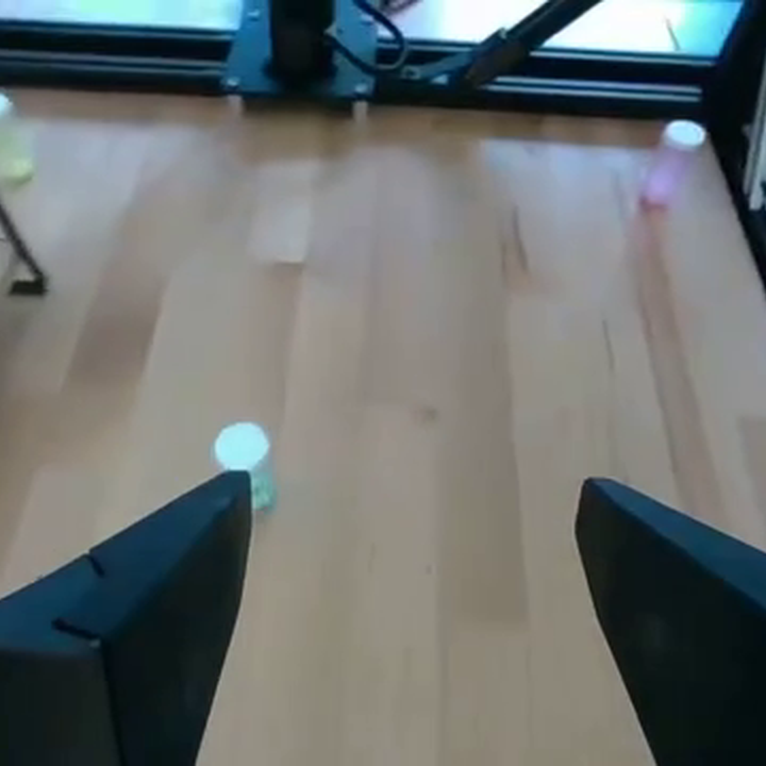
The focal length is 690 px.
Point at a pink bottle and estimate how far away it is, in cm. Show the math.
Position in the image: (681, 137)
Opposite edges: (649, 205), (691, 122)
Size in the image = √((691 − 649)² + (205 − 122)²) = 93 px
Real size ≈ 6.6 cm
Depth = focal length × real size ÷ size in the image = 690 × 6.6 ÷ 93 = 49.0 cm
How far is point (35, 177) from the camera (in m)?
0.54
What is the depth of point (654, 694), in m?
0.08
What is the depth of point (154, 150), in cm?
55.9
